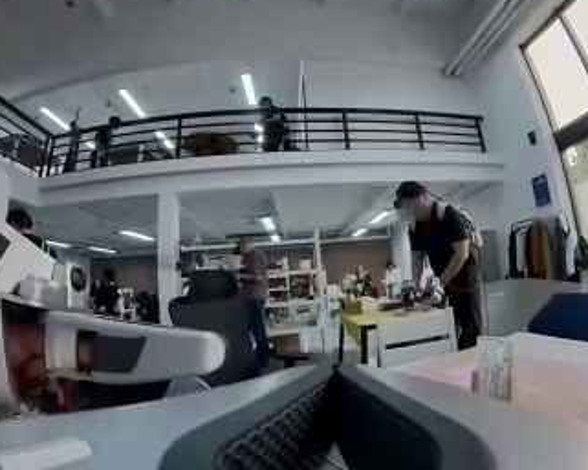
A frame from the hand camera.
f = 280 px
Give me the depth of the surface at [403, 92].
14.8ft

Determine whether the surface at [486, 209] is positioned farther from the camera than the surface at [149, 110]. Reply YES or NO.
NO

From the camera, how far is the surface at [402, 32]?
14.7ft

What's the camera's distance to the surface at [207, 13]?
14.6ft

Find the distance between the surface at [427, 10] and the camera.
13.5ft

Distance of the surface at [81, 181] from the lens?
12.7ft

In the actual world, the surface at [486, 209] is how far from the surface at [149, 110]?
27.7ft

